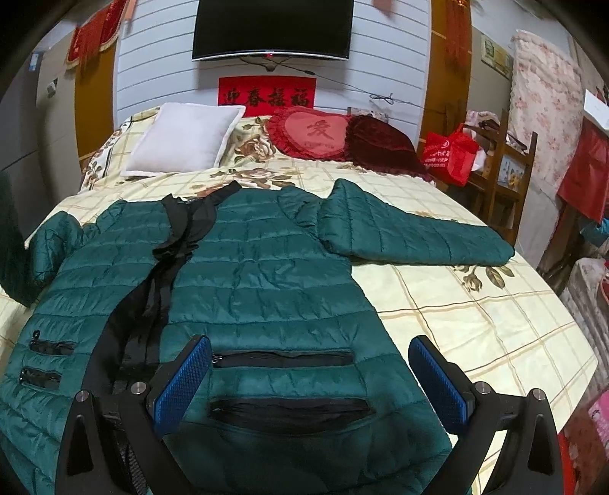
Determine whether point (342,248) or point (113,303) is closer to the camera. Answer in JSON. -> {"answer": "point (113,303)"}
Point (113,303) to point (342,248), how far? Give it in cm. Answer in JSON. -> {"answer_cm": 28.0}
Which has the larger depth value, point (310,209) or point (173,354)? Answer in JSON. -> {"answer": "point (310,209)"}
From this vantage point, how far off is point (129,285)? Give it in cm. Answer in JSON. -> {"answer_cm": 21.2}
